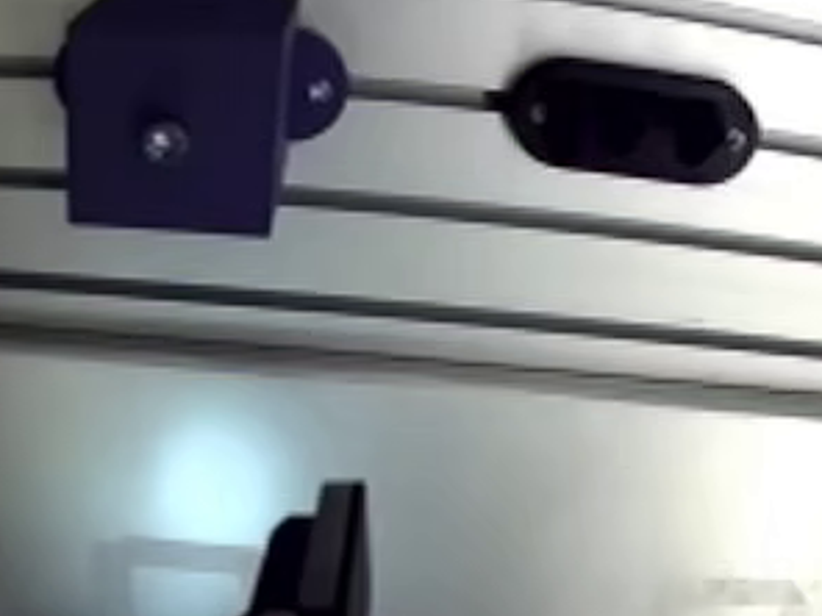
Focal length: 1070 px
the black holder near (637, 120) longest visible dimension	11 centimetres
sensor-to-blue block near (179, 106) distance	35 centimetres
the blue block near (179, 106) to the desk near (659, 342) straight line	25 centimetres
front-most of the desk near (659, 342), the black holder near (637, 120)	The black holder
